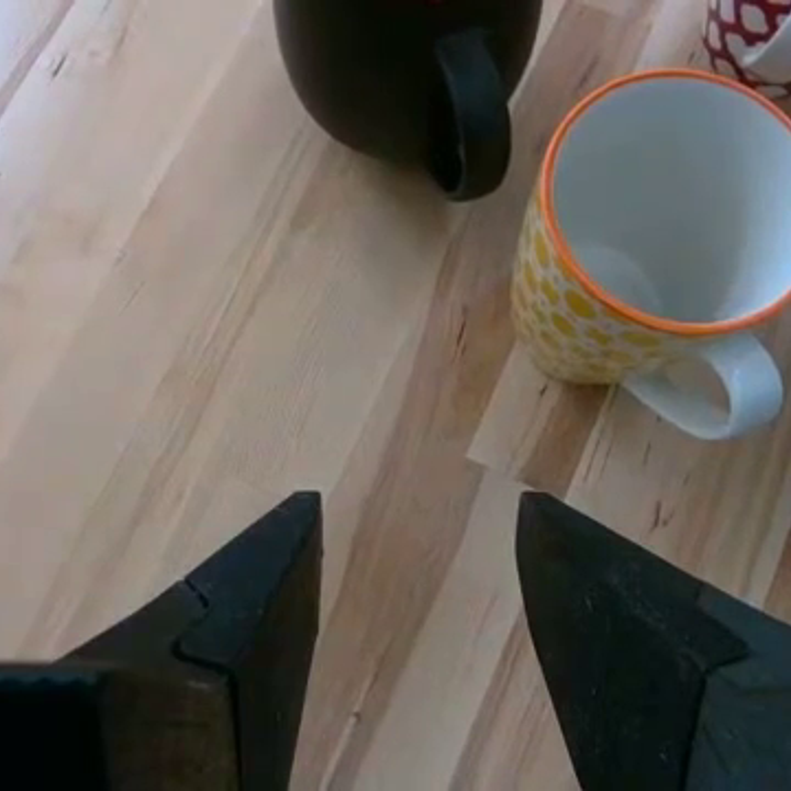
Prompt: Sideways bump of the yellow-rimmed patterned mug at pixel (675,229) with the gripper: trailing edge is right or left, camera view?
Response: left

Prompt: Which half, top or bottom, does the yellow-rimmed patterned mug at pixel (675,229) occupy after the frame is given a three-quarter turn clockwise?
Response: top

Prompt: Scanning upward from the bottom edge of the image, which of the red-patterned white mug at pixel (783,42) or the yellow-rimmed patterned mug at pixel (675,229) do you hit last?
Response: the red-patterned white mug

